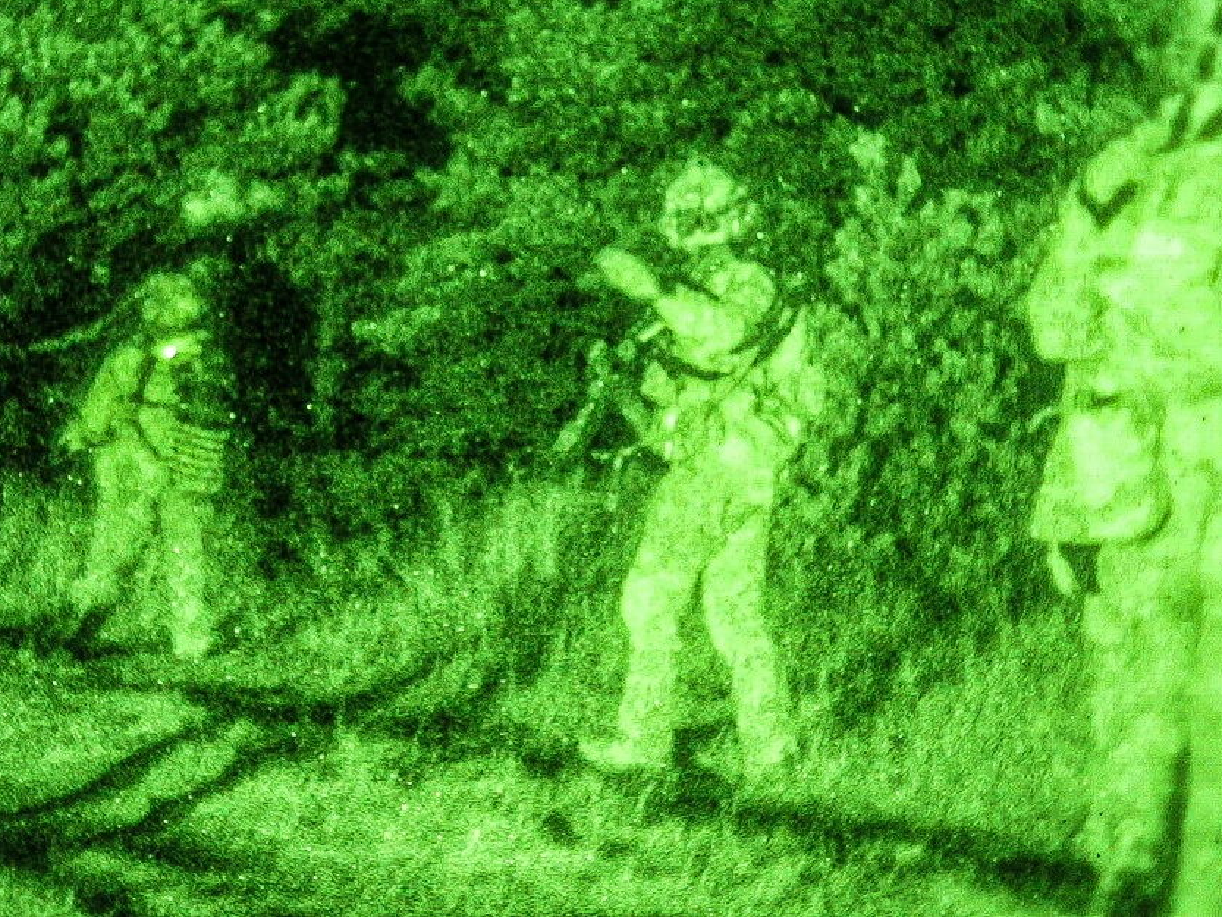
Based on the photo, the length of the soldier at (710, 474) is estimated at 1.74 m.
The distance between the lens and the helmet at (704, 209) is 4.70 m.
The real-world width of the helmet at (704, 209) is close to 0.25 m.
The range from the camera to the rifle is 4.70 m.
